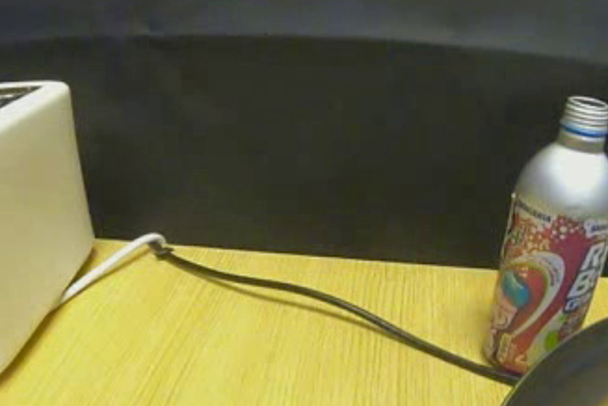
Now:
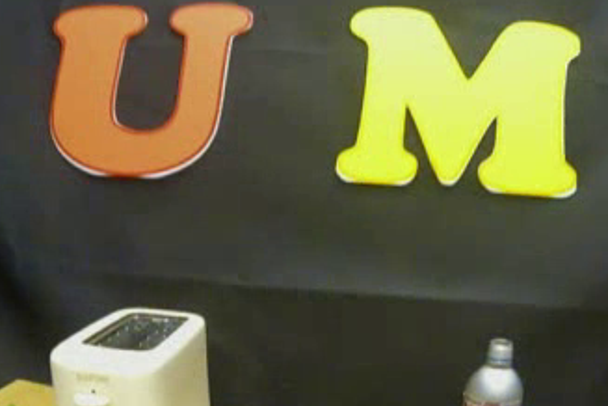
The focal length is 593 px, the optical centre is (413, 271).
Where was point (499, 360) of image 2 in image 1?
[583, 134]
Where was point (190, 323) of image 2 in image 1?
[38, 94]
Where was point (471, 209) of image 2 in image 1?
out of view
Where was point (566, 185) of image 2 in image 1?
out of view
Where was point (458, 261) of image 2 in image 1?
out of view
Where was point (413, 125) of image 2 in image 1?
out of view
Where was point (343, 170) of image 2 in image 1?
out of view
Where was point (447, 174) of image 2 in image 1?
out of view
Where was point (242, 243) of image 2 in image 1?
out of view
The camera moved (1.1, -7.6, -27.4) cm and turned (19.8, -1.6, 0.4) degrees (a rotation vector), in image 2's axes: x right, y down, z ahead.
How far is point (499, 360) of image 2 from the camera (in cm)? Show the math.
Same point in image 1: (583, 134)
Lens distortion: too large to triangulate
Estimated depth ≈ 57.2 cm
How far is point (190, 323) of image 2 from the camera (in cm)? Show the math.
Same point in image 1: (38, 94)
Lens distortion: too large to triangulate
Estimated depth ≈ 62.9 cm
